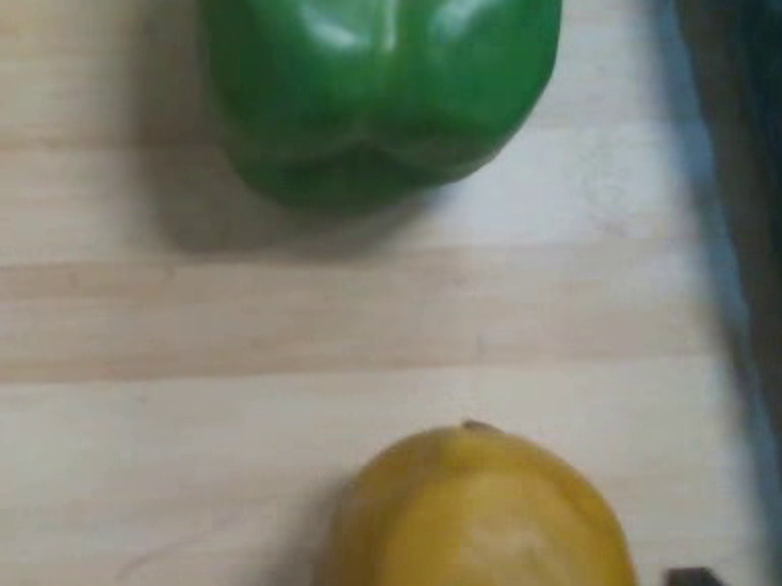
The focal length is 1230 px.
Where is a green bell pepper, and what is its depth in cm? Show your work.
Location: (373, 72)
Opposite edges: (208, 77), (548, 77)
Span in the image = 548 - 208 = 340 px
Actual span: about 5.7 cm
Distance = focal length * actual span / span in the image = 1230 * 5.7 / 340 = 20.6 cm
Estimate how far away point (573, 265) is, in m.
0.24
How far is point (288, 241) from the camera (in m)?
0.24
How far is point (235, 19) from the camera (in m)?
0.20
